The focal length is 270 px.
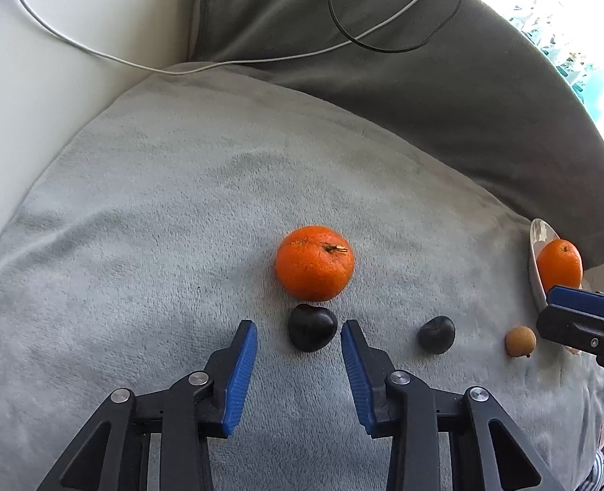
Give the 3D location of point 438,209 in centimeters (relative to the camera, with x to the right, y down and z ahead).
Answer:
(12.1, -3.3, 21.7)

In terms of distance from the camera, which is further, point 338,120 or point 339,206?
point 338,120

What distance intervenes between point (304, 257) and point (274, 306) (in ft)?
0.103

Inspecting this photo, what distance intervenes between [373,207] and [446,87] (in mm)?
177

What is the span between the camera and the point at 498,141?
24.9 cm

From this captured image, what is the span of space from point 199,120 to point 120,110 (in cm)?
7.6

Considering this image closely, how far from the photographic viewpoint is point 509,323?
181 millimetres

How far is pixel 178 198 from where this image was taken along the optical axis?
149mm

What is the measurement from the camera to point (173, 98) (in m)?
0.191

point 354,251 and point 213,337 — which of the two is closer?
point 213,337

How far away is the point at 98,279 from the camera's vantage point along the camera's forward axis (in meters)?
0.111

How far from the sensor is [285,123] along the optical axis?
8.27 inches

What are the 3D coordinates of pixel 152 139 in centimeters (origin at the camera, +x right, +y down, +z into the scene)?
(-10.9, -7.9, 16.5)

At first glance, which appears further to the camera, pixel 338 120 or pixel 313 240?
pixel 338 120

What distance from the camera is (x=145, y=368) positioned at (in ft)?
0.325

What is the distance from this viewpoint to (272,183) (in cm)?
17.5

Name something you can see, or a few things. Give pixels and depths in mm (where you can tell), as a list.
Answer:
- tangerine (314, 261): 124 mm
- plate (537, 252)
- grey blanket (173, 212): 144 mm
- small brown fruit (520, 340): 155 mm
- white wall (20, 99)

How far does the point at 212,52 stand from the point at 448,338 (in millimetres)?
363
